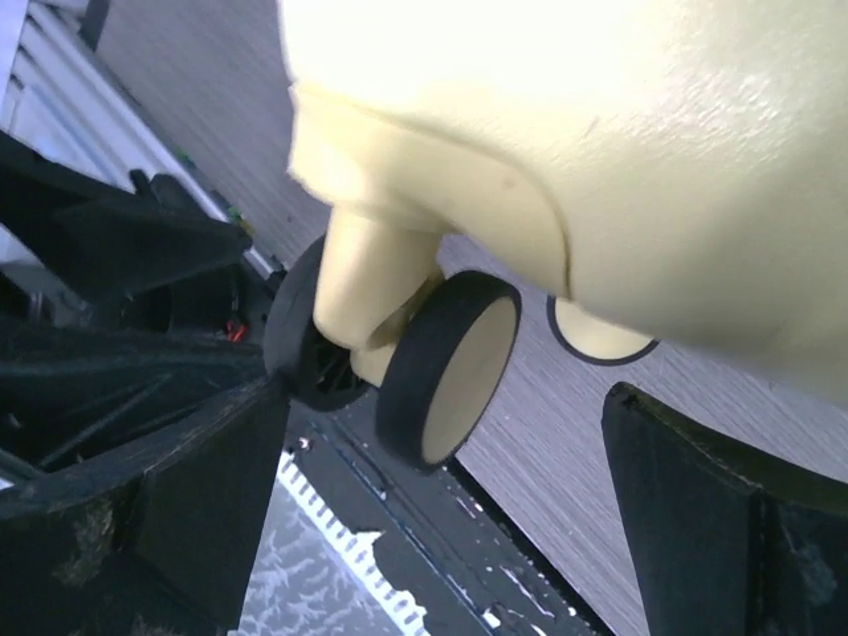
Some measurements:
From where this photo was taken, how far away is the caster wheel seen at x=455, y=345? (in cm) Leave out the unit.
Answer: 12.6
What's the left-right separation from the fingertips to the caster wheel seen at x=455, y=345? (in cm)
Answer: right by 0.3
